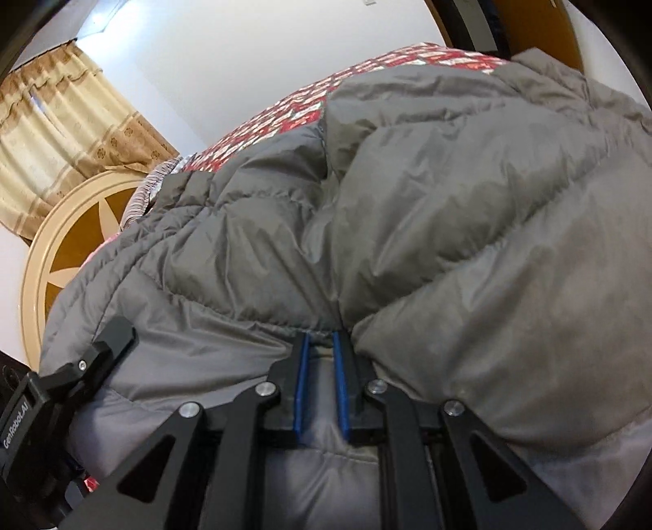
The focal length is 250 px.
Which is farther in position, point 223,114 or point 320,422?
point 223,114

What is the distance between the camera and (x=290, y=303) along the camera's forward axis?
0.117 m

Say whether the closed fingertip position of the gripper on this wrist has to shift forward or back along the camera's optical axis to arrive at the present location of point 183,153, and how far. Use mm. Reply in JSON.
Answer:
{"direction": "forward", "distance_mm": 1667}

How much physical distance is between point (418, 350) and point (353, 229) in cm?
5.6

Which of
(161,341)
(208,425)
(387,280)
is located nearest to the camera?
(208,425)

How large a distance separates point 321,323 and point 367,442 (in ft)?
0.194

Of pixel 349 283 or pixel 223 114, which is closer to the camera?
pixel 349 283

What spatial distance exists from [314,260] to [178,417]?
3.57 inches

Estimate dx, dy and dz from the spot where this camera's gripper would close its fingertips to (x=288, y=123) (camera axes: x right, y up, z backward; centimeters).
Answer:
(-6.7, 36.9, -33.5)

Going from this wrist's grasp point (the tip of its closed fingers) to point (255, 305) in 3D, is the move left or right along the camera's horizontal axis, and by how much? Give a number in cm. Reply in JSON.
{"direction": "left", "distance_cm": 3.1}

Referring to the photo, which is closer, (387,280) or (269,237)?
(387,280)

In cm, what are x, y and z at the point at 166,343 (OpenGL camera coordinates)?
(-8.2, -3.6, -11.4)

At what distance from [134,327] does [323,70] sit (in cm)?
218.8

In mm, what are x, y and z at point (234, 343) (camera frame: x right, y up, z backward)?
(-40, -31, -110)

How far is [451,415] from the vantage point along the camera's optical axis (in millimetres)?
58

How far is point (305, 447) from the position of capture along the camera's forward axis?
0.070 metres

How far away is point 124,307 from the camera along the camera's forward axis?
0.399ft

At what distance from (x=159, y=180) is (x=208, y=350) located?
155.4 cm

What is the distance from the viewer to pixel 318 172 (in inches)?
6.80

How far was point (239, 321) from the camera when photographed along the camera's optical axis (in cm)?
11.7

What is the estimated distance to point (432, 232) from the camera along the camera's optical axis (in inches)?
3.16

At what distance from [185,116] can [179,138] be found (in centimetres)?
29.8

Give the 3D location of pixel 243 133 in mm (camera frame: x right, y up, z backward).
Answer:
(-274, 521, -769)

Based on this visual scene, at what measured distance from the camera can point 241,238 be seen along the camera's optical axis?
0.133 meters

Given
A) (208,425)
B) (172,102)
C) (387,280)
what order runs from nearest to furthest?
(208,425), (387,280), (172,102)

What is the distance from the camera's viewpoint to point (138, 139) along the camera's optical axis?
1.342 metres

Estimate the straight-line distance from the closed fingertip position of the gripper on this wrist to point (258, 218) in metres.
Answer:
0.078
